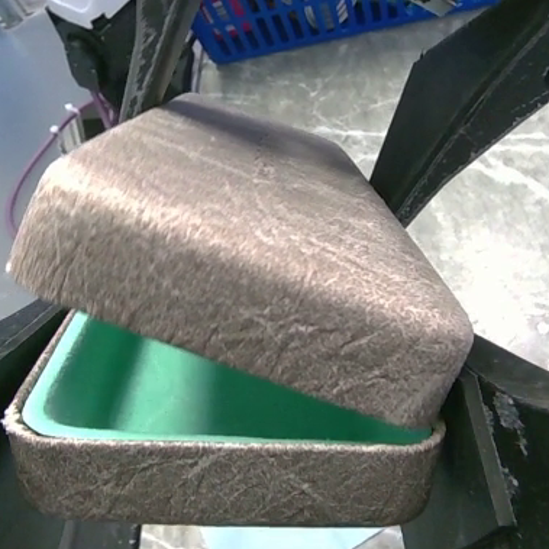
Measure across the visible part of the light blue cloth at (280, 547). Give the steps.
Physical size ≈ 8.3 cm
Edge pixels: (209, 547), (352, 547)
Size in the image = 352 - 209 = 143 px
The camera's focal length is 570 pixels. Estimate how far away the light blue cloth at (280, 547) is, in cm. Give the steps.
Depth = focal length · physical size / size in the image = 570 · 8.3 / 143 = 33.1 cm
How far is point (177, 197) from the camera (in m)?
0.083
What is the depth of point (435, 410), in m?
0.085
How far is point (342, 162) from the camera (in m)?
0.179
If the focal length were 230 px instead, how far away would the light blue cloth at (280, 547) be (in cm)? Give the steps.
Depth = focal length · physical size / size in the image = 230 · 8.3 / 143 = 13.3 cm
